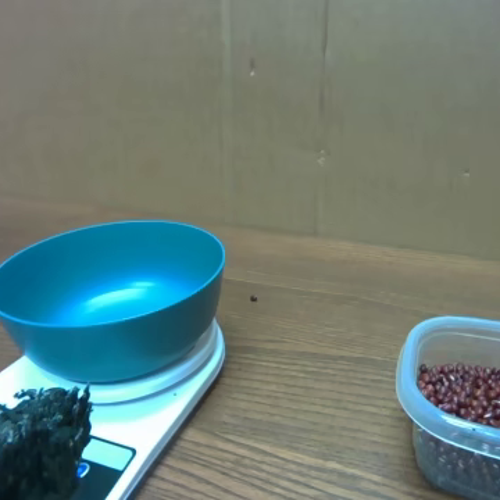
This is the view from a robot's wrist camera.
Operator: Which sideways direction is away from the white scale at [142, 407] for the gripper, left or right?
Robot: right
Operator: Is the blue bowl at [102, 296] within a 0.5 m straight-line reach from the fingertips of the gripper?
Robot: Yes
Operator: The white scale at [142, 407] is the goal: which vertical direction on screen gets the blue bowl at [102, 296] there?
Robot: down
